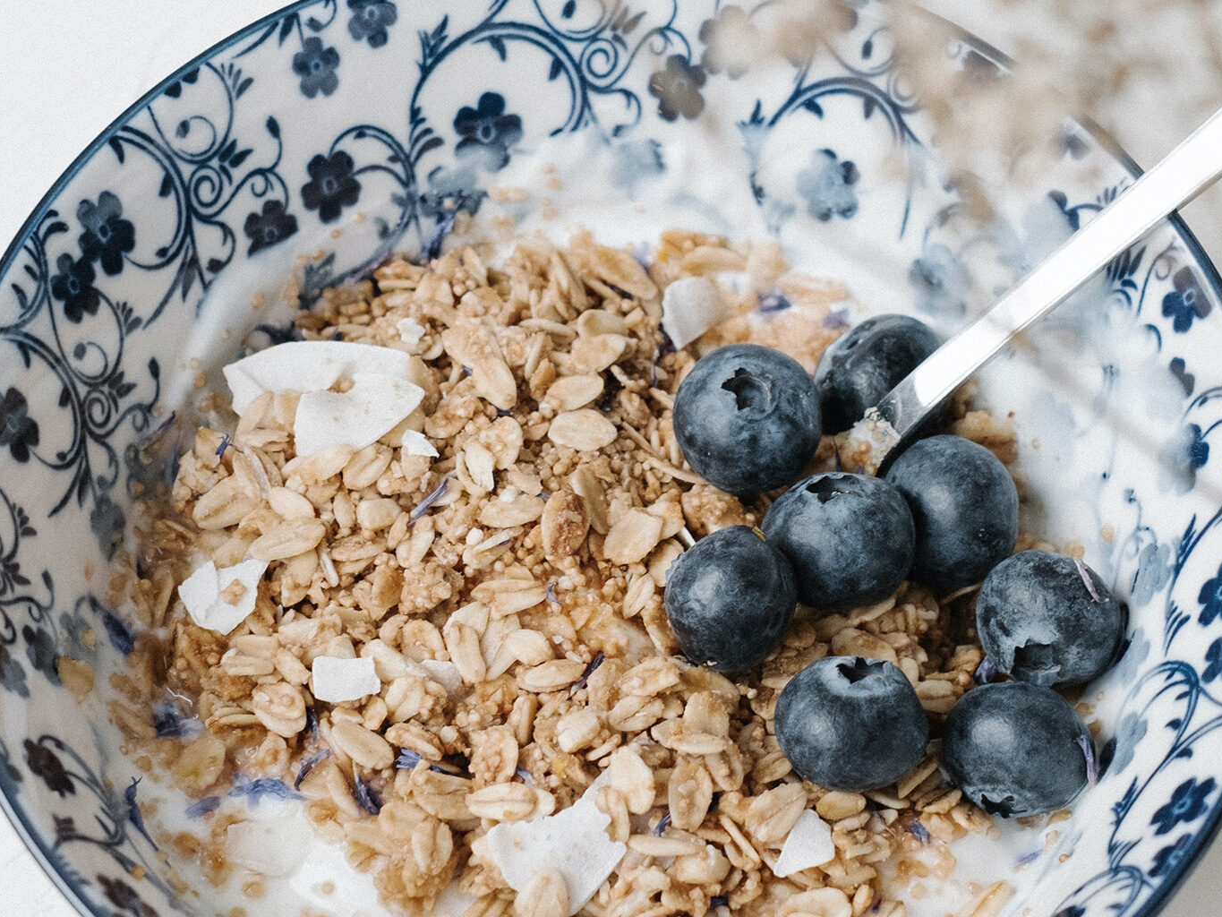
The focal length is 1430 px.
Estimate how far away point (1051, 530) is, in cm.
15.8
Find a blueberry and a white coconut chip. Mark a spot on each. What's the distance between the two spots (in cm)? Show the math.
Blueberry: at (956, 509), depth ≈ 14.7 cm
White coconut chip: at (310, 369), depth ≈ 16.3 cm
Difference across the image ≈ 7.2 cm
Depth difference = 16.3 − 14.7 = 1.6 cm
Distance = √(difference across the image² + depth difference²) = √(7.2² + 1.6²) = 7.4 cm
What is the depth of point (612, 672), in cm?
14.8
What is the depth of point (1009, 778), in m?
0.136
